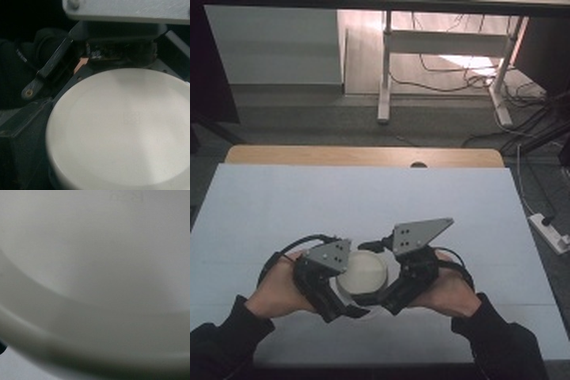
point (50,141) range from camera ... 7 cm
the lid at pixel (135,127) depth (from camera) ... 7 cm
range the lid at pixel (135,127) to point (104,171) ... 2 cm
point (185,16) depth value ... 7 cm
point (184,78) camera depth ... 12 cm
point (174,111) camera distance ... 7 cm
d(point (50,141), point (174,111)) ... 5 cm
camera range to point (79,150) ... 7 cm
